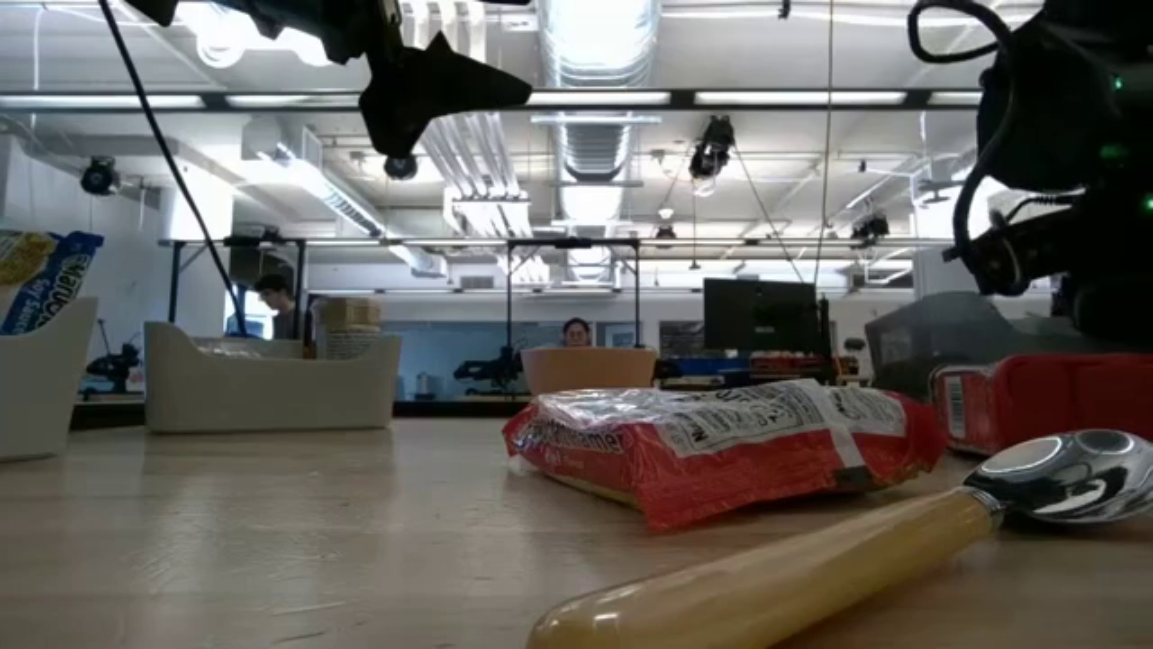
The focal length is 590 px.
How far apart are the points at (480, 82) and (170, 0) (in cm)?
17.5
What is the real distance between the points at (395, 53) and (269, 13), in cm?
6.3
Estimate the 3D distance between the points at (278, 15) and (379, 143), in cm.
8.4
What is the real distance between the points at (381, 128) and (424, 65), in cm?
4.5
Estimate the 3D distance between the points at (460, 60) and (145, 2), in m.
0.16
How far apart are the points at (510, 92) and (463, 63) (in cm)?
3.7
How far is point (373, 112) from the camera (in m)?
0.34
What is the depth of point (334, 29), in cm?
29.5
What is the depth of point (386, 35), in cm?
31.7
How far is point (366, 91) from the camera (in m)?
0.35
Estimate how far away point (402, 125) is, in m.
0.34
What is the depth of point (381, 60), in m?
0.33
